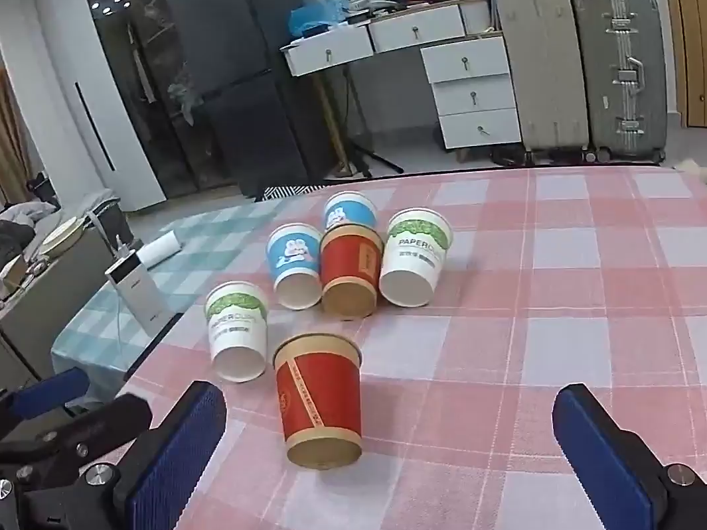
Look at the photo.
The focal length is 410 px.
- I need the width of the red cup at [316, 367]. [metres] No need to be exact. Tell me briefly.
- A gripper closing on the red cup at [316, 367] needs an opening of about 0.05 metres.
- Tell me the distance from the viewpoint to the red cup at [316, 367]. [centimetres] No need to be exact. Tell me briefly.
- The depth of the red cup at [316, 367] is 26 centimetres.
